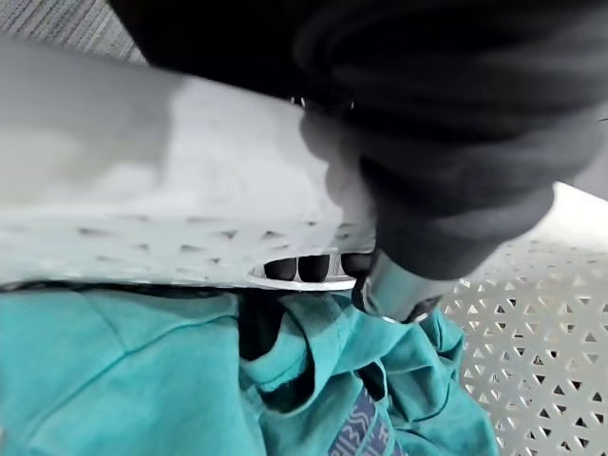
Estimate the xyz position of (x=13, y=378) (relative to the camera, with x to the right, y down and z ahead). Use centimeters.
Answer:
(-8.2, 3.9, 7.8)

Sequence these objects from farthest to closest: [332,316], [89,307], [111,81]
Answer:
[332,316] > [89,307] > [111,81]

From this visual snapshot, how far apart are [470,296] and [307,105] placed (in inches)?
8.89

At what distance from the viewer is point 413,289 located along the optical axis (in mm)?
74

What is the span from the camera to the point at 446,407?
0.167m

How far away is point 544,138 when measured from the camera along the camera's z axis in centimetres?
4.6

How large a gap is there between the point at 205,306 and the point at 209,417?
0.036 metres

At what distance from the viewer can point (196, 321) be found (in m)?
0.104

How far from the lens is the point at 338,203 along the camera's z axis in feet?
0.217

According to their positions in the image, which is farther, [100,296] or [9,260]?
[100,296]

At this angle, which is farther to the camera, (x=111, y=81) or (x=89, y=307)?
(x=89, y=307)

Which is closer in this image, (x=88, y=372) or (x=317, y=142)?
(x=317, y=142)

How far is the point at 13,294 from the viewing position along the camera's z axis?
3.43 inches

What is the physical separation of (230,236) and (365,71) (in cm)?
4.5

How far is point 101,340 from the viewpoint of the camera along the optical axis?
91mm

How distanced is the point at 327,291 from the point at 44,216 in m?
0.098

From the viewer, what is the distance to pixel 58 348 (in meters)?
0.085

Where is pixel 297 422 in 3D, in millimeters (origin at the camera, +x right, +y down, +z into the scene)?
(-6, 76, 118)

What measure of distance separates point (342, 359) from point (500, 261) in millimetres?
99

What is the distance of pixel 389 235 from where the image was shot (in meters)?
0.067

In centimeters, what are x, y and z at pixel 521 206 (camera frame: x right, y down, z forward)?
(4.0, -0.6, 5.5)

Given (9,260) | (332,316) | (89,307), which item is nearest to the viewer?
(9,260)

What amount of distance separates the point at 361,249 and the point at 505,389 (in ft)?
0.612
